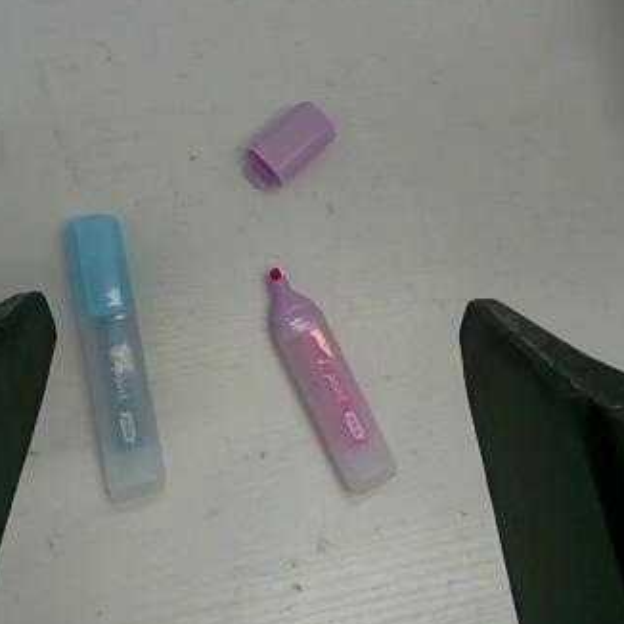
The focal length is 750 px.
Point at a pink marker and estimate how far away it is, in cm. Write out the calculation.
Position in the image: (301, 332)
Edge pixels: (270, 271), (375, 485)
Size in the image = sqrt((375 - 270)^2 + (485 - 271)^2) = 238 px
Real size: about 10.3 cm
Distance = focal length * real size / size in the image = 750 * 10.3 / 238 = 32.5 cm
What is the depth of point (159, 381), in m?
0.32
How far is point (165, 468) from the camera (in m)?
0.31
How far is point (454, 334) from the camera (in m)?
0.35
